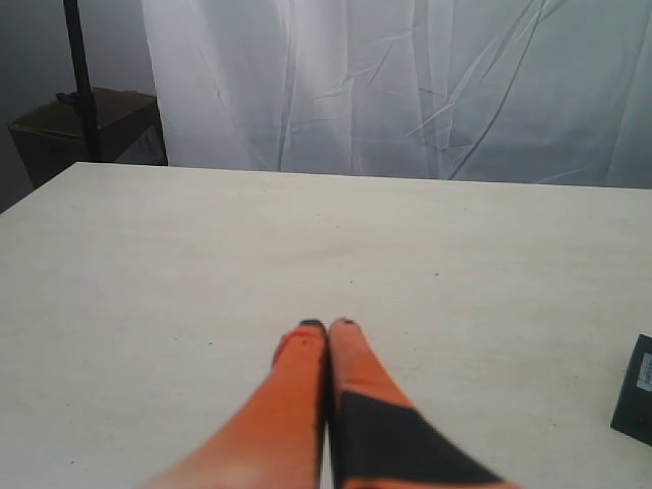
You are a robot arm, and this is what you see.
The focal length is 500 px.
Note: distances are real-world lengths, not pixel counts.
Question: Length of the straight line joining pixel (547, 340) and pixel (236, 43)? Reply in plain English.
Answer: Going straight from pixel (547, 340) to pixel (236, 43) covers 58 cm.

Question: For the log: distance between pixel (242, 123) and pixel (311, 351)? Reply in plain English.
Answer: distance from pixel (242, 123) to pixel (311, 351) is roughly 73 cm

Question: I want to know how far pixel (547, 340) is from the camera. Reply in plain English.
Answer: Pixel (547, 340) appears at a camera distance of 41 cm.

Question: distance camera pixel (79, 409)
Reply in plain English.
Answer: Relative to the camera, pixel (79, 409) sits at a depth of 34 cm.

